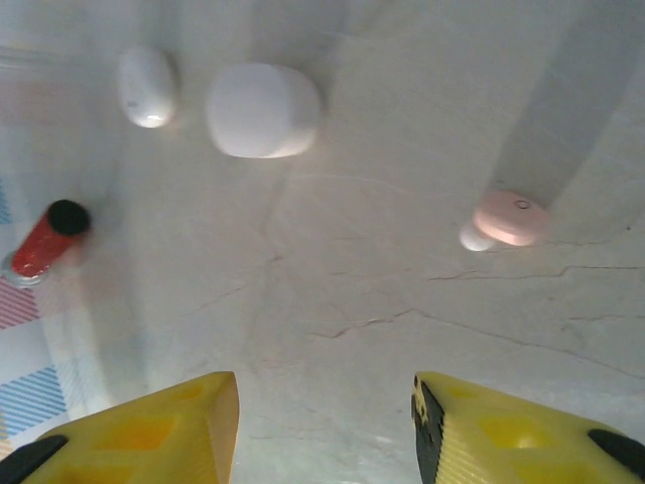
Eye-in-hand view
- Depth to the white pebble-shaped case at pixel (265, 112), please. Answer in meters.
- Roughly 0.168 m
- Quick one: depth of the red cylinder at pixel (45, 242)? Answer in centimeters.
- Roughly 40.2 cm
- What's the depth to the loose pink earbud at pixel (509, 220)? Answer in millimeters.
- Roughly 125 mm
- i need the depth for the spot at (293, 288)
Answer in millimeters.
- Roughly 218 mm
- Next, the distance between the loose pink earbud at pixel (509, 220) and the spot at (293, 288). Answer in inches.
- Roughly 4.9 in
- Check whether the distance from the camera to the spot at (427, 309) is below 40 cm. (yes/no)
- Yes
